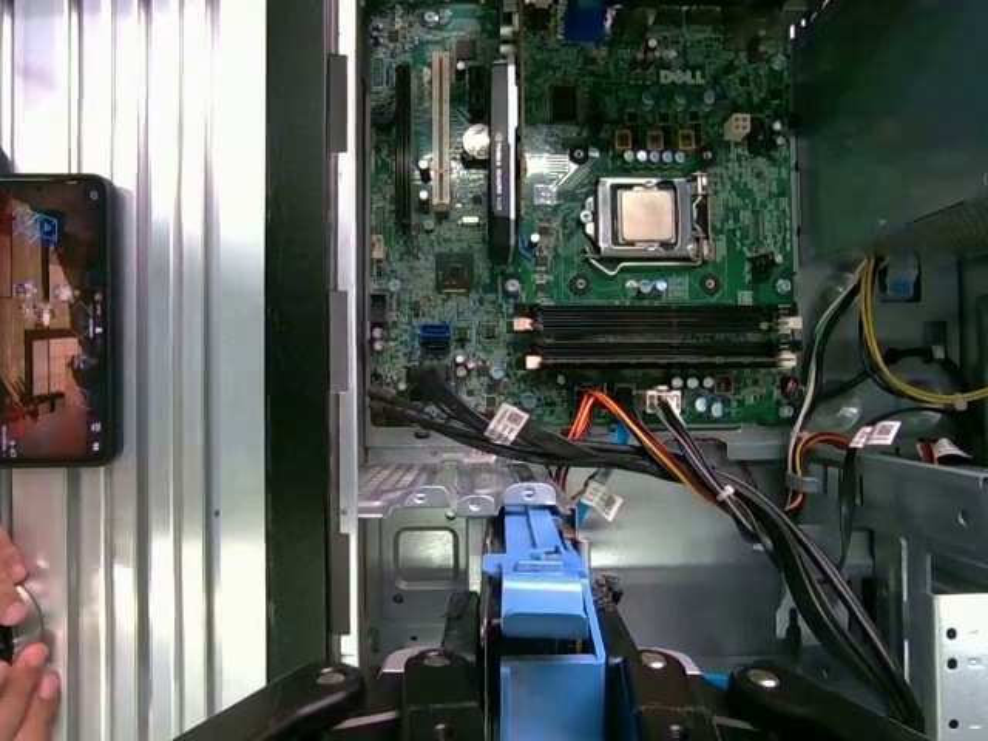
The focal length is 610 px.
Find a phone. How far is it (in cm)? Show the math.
Pixel: (54, 317)
Edges: (61, 173), (61, 465)
Size in the image = 465 − 173 = 292 px
Real size ≈ 16.5 cm
Distance = focal length × real size ÷ size in the image = 610 × 16.5 ÷ 292 = 34.5 cm
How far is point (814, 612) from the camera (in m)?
0.246
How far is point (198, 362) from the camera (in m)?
0.356
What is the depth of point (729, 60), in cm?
35.2
